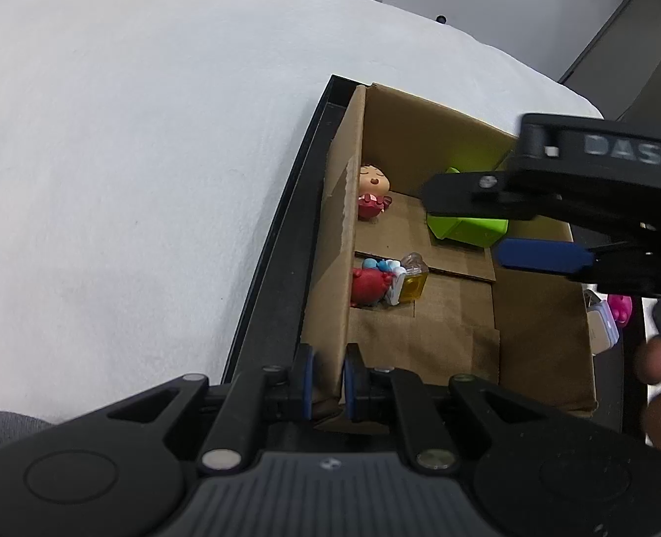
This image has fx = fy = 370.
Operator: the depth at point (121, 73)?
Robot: 11.9 in.
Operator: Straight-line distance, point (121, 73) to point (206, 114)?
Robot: 5.0 in.
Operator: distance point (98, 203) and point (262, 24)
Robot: 12.0 in.
